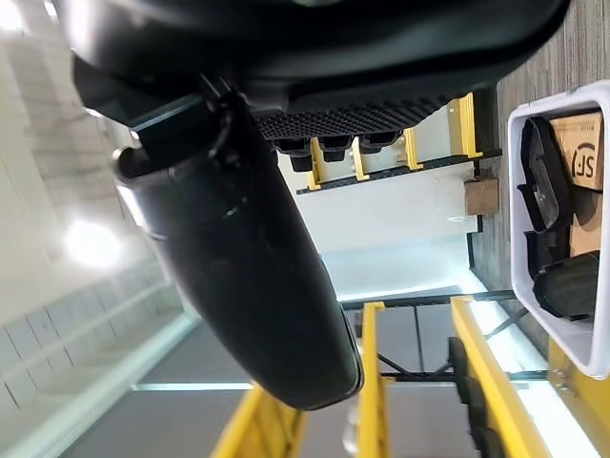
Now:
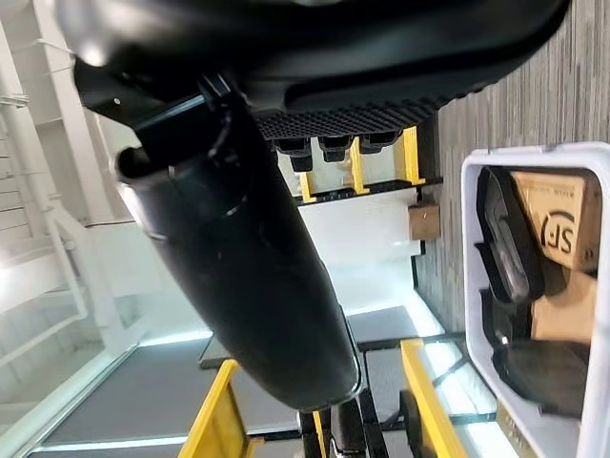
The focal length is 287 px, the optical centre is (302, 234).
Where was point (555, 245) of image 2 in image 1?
[581, 173]
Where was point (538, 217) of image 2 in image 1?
[569, 153]
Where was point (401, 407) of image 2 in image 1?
[450, 355]
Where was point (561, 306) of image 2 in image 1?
[592, 229]
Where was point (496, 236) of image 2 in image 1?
[538, 179]
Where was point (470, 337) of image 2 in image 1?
[515, 276]
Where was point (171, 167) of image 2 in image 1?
on the gripper
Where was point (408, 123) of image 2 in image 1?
on the gripper
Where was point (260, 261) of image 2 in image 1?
on the gripper
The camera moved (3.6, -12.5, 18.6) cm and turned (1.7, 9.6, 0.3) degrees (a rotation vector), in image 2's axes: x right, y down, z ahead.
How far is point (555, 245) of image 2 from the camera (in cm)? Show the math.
In image 1: (581, 173)
Lens distortion: small
Without the rotation = (581, 173) rotated by (-1.7, -9.6, -0.3) degrees = (499, 188)
Shift in y = 188 - 245 = -57 px
Pixels from centre = 188 - 234 = -46 px
Depth = (focal length × move down - pixels from centre × move ahead) / shift = (287 × (-12.5) - (-46) × 18.6) / (-57) = (-3587.5 - (-855.6)) / (-57) = -2731.9 / (-57) = 47.9 cm
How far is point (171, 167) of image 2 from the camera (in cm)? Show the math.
In image 1: it moves with the camera, so can't triangulate
Estimated depth ≈ 5.6 cm
